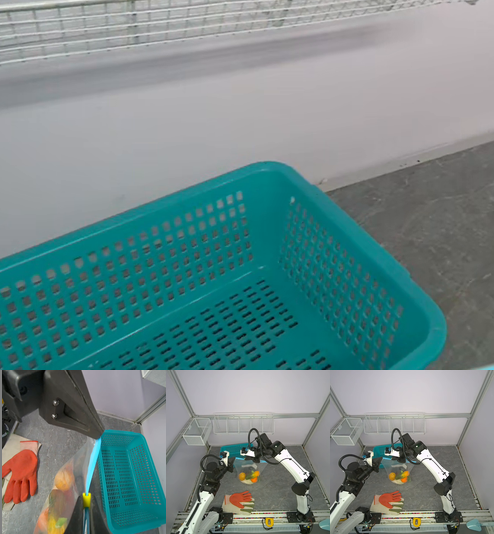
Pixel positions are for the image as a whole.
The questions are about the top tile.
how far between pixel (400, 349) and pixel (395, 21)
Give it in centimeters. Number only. 38.6
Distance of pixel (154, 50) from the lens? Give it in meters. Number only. 0.545
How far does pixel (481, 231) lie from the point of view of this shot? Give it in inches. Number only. 23.1
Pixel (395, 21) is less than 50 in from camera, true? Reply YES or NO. YES
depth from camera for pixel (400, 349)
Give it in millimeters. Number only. 406
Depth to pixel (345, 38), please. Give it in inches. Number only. 23.9
